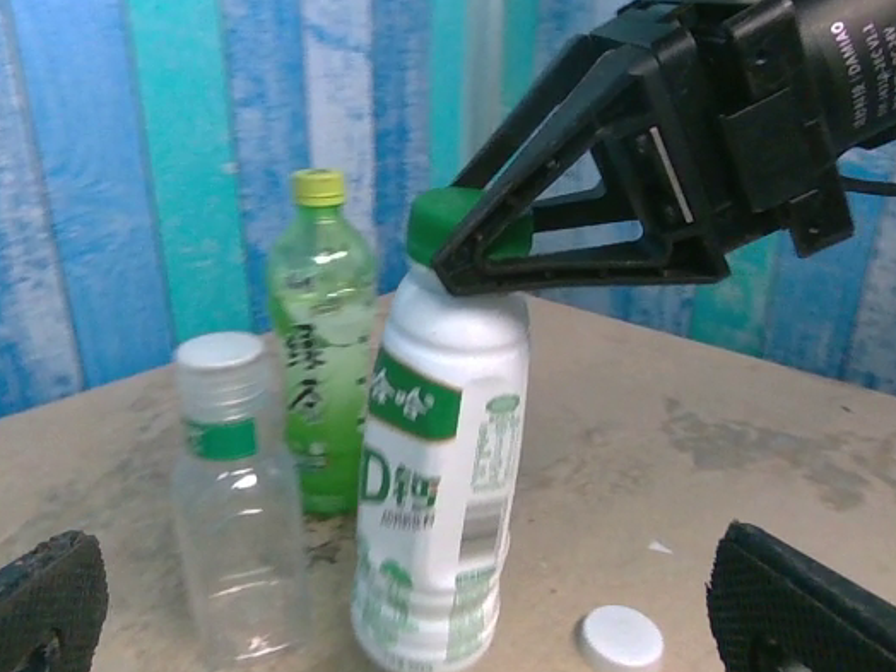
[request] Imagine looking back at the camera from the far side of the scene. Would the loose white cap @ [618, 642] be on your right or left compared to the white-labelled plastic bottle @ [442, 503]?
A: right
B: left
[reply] B
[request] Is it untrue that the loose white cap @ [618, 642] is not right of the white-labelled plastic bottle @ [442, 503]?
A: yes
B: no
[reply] A
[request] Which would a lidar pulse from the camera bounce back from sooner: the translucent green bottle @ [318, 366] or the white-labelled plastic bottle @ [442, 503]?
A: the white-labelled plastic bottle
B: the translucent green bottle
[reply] A
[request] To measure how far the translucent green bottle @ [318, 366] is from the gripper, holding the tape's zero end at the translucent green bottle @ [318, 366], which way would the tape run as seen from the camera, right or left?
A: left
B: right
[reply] B
